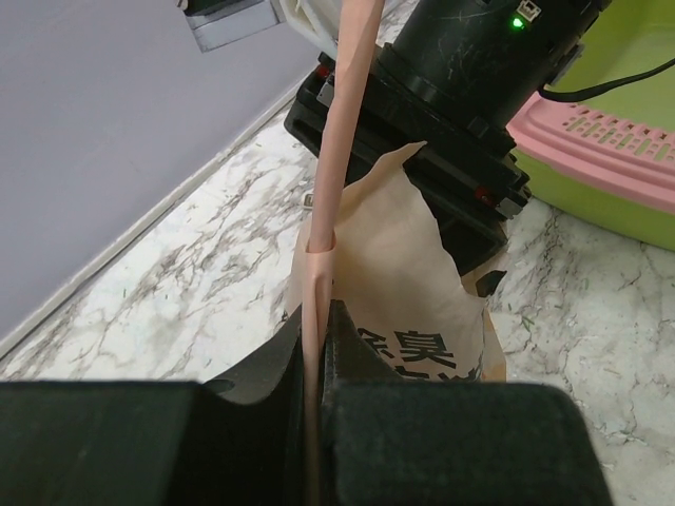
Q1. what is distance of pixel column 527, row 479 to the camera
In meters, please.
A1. 0.029 meters

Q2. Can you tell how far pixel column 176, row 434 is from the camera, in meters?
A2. 0.031 meters

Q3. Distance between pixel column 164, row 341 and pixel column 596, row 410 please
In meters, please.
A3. 0.408 meters

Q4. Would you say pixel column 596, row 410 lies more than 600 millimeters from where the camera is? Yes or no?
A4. No

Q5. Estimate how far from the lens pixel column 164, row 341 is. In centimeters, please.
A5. 44.7 centimeters

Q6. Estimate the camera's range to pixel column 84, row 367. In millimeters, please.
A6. 456 millimeters

